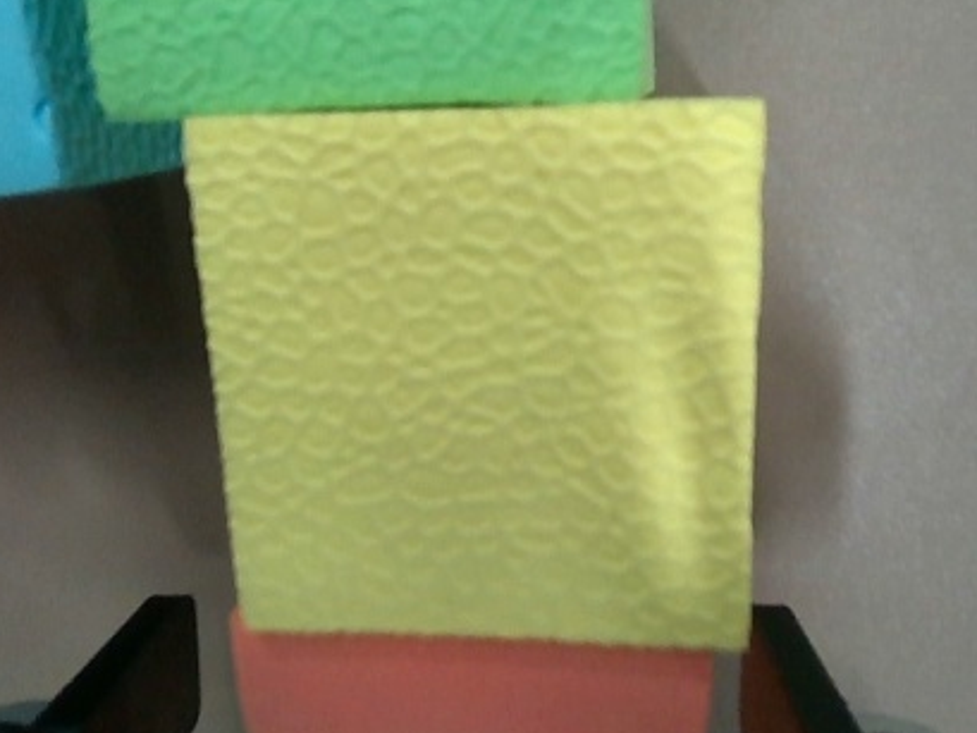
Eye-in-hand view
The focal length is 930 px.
**Question:** How wide should I open the fingers to get around the yellow block?
**Answer:** ~5.8 centimeters.

